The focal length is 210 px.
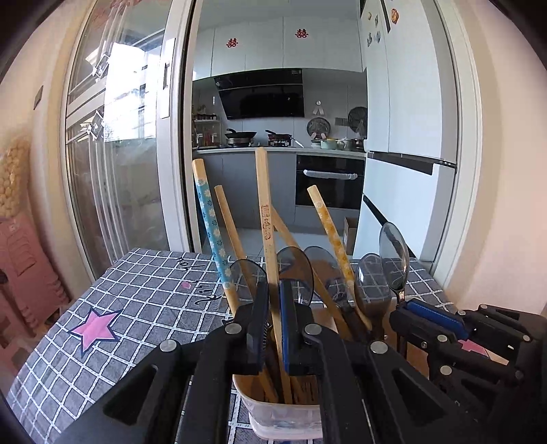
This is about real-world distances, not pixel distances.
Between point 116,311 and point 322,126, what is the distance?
227.9 centimetres

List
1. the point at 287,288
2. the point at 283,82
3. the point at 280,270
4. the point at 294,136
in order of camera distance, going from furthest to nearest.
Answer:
the point at 294,136 → the point at 283,82 → the point at 280,270 → the point at 287,288

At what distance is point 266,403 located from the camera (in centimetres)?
8.1

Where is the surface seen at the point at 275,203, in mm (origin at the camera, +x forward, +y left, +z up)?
(1910, 8, 275)

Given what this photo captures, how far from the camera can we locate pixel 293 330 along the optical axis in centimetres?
7.9

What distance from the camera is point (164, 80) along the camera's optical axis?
0.342 m

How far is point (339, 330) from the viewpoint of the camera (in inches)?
5.58

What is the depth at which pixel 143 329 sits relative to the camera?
0.255 m

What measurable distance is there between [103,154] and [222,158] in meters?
1.440

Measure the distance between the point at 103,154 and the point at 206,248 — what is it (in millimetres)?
558

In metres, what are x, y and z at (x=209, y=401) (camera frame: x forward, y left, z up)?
(0.043, 0.018, -0.046)

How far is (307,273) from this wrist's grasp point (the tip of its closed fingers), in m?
0.027

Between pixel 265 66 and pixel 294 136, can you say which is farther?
pixel 294 136

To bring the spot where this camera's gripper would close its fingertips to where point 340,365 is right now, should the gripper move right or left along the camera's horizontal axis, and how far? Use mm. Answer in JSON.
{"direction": "right", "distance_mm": 21}

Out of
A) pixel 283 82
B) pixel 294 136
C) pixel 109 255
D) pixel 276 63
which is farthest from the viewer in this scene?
pixel 294 136

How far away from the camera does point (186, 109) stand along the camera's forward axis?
0.403 metres

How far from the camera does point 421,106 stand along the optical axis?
0.422 m

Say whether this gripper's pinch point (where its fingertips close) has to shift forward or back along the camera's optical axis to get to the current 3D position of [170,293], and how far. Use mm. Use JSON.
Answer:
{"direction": "forward", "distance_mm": 213}

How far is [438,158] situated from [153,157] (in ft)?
2.374

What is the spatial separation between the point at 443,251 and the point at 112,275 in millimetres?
761

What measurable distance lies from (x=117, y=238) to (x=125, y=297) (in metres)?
0.384

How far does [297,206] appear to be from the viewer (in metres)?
1.883

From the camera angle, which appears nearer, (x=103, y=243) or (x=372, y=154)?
(x=103, y=243)

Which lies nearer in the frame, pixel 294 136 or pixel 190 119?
pixel 190 119

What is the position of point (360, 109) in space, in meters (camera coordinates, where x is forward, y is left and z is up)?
(1.847, -0.902, 1.335)

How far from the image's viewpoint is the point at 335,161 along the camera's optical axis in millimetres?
1672

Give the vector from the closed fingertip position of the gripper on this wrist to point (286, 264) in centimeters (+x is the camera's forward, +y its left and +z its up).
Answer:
(1.4, -0.8, 1.4)
